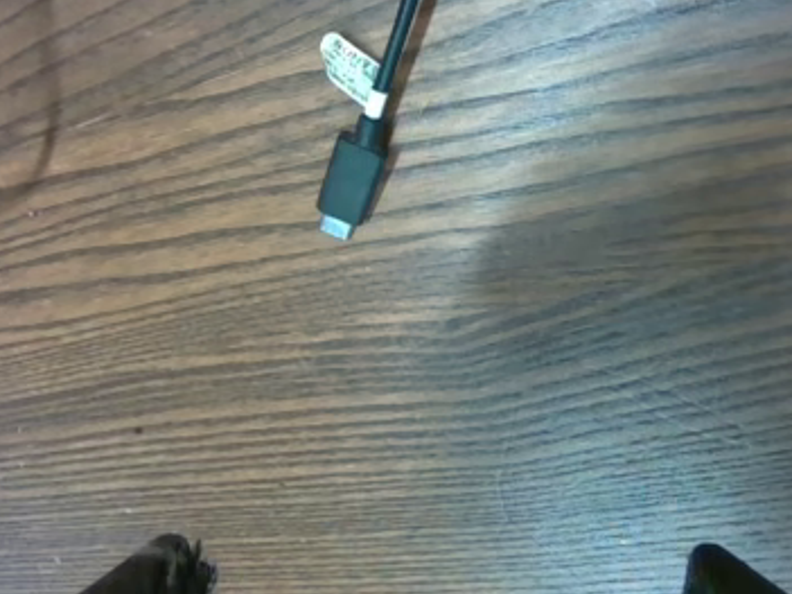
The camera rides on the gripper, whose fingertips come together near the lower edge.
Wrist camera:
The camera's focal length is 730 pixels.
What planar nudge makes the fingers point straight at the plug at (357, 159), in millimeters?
left 23mm, up 32mm
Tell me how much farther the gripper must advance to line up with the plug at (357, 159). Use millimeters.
100mm
